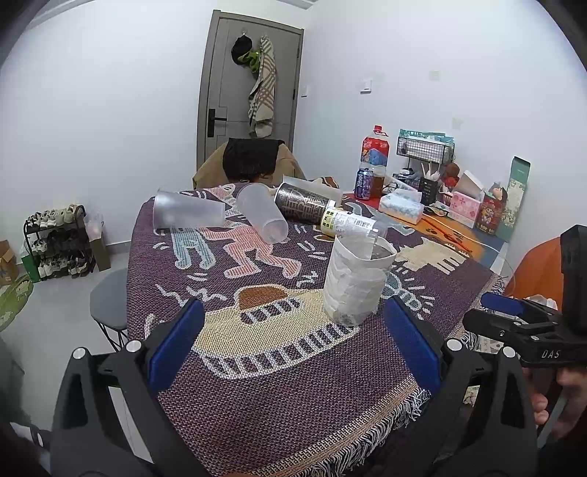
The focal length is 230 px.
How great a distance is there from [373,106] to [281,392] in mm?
1507

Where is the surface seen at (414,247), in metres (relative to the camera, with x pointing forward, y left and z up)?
(0.476, -0.284, -0.027)

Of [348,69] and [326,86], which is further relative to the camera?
[326,86]

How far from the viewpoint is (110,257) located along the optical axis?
4.864 ft

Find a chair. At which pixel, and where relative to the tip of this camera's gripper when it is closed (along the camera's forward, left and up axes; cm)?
[210,169], offset (98.3, 44.5, 38.7)

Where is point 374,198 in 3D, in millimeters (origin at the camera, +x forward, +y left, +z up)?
(852, -324, 148)

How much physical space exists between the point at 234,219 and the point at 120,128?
60.66 inches

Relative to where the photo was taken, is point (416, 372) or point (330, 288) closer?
point (416, 372)

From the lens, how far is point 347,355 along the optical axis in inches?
8.71

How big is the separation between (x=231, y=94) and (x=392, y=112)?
1257 mm

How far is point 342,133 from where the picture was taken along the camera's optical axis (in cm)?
150.2

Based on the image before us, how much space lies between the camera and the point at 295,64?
5.503 ft

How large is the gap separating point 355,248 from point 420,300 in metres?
0.17

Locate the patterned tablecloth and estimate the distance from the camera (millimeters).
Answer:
[278,367], 202 millimeters

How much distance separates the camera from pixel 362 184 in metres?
0.80

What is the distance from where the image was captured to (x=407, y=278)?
364 millimetres

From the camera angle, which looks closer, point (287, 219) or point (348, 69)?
point (287, 219)

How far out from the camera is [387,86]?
3.505 ft

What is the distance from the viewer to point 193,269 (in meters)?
0.33

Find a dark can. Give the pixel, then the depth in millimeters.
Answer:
(304, 204), 514 millimeters
